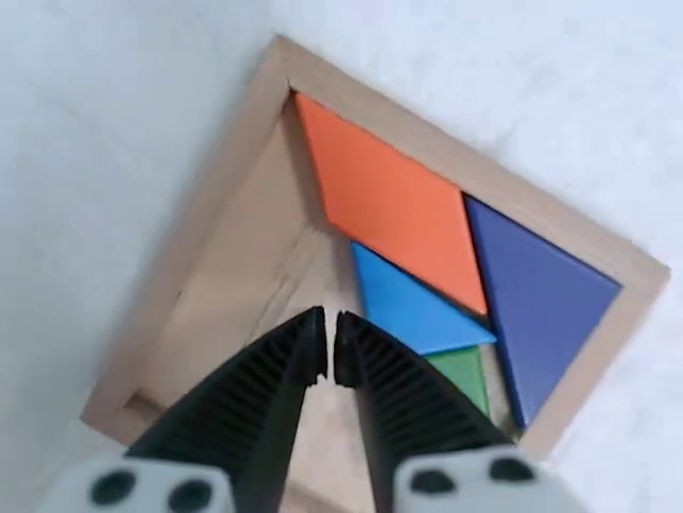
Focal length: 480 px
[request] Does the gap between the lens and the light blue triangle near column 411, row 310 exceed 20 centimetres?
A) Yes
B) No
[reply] B) No
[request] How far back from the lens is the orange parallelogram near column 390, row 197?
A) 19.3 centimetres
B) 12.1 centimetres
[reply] B) 12.1 centimetres
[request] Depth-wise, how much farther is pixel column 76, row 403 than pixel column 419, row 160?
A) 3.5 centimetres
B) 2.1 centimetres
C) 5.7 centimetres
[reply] B) 2.1 centimetres
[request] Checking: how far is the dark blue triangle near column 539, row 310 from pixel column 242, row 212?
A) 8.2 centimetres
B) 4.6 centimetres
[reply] A) 8.2 centimetres
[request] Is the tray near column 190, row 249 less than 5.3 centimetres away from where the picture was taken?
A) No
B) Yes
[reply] A) No
